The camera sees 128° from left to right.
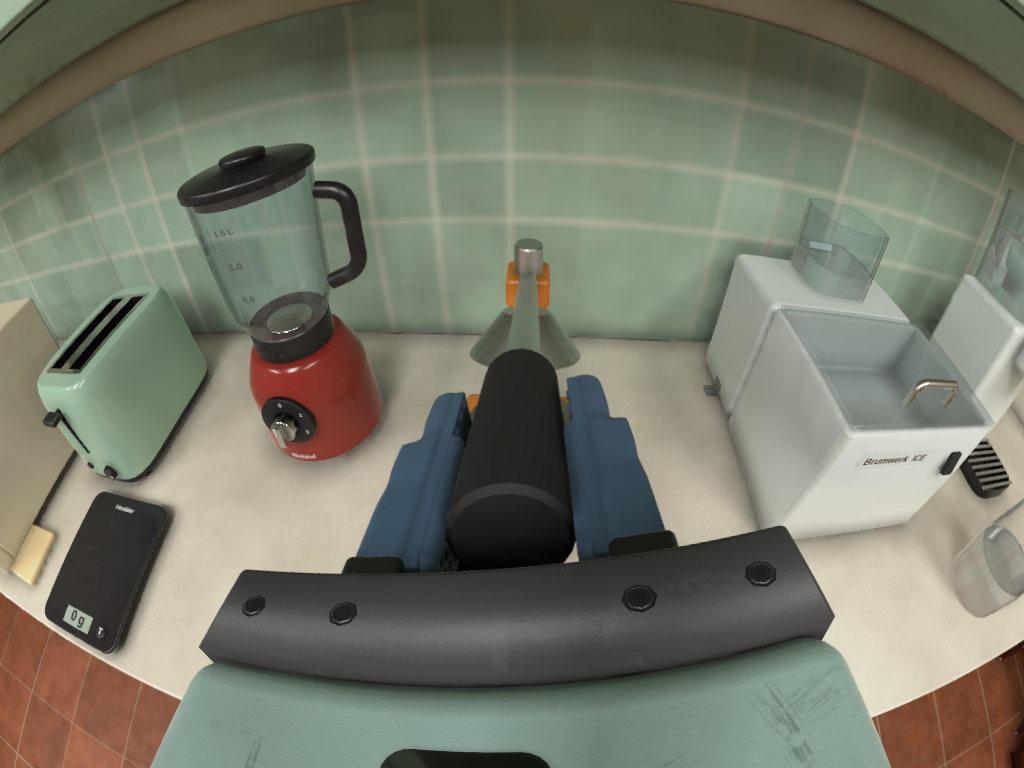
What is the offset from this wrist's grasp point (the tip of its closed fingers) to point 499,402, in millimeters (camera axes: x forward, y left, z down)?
(-27, 7, -7)

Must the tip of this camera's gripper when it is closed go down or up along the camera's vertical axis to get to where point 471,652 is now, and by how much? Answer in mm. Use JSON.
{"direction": "down", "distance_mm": 22}

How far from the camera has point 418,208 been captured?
604 mm

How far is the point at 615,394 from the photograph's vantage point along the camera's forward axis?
2.134ft

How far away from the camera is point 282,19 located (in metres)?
0.406

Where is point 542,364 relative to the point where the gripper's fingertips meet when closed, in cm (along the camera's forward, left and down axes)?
(0.6, -0.7, -1.9)

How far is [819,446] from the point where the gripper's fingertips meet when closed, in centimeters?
37.2

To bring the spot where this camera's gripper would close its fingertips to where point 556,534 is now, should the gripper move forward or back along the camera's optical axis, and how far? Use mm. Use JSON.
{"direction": "back", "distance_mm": 62}

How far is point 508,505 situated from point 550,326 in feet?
0.746

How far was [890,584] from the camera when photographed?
0.400 meters

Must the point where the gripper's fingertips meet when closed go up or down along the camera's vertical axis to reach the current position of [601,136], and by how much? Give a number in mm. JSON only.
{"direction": "up", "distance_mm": 329}

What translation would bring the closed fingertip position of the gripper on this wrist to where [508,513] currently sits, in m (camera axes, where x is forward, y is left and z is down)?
(-0.064, 0.004, 0.014)

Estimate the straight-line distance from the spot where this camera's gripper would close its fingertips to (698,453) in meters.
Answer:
0.489

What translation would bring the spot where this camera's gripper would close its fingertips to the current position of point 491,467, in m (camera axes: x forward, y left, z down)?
(-0.058, 0.008, 0.005)

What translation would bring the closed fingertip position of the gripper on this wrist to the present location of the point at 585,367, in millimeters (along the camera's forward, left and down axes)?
(540, -109, -37)

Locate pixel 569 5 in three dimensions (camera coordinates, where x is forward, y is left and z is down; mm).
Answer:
(405, -67, -442)

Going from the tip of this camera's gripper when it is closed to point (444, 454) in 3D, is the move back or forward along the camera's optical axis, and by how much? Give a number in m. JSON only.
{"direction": "back", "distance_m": 0.037}

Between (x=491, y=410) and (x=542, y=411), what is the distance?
0.54 inches

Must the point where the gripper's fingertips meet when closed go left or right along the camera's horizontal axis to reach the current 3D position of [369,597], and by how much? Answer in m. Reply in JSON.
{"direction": "left", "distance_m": 0.025}

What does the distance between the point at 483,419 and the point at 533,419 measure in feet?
0.046
